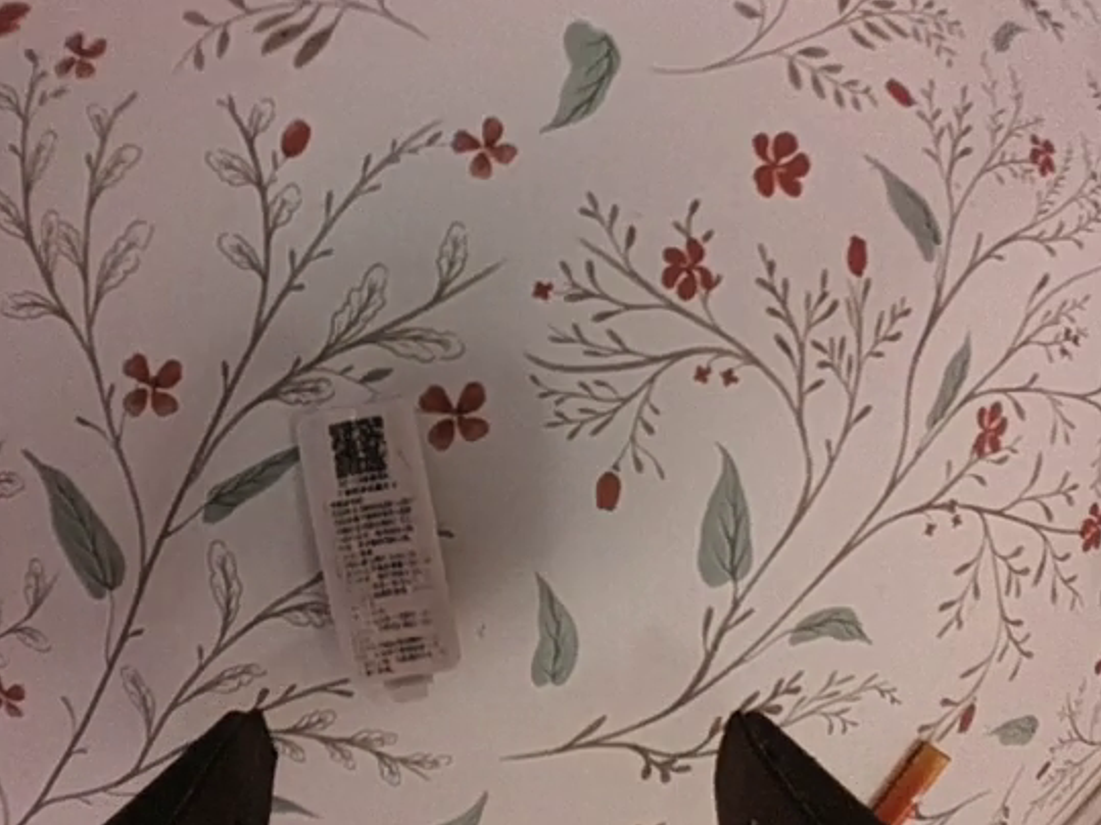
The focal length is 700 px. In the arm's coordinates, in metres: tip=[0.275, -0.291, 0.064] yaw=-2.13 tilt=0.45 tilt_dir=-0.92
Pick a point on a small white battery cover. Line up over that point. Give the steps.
Small white battery cover: pixel (364, 468)
Going straight down, the gripper lands at: (460, 656)
Error right in the picture: about -0.019 m
Error up in the picture: about 0.038 m
Picture right, in the arm's axes = (cos(yaw), sin(yaw)) = (cos(-2.13), sin(-2.13)) = (-0.531, -0.848)
Picture up, in the arm's axes = (-sin(yaw), cos(yaw)) = (0.848, -0.531)
Move = error right * picture right + error up * picture up = -0.019 * (-0.531, -0.848) + 0.038 * (0.848, -0.531) = (0.042, -0.004) m
Target = tip + move = (0.275, -0.291) + (0.042, -0.004) = (0.317, -0.295) m
Distance to move = sqrt(0.042^2 + (-0.004)^2) = 0.042 m
Lined up to begin with (within 0.02 m)? 0.042 >= 0.02, so no
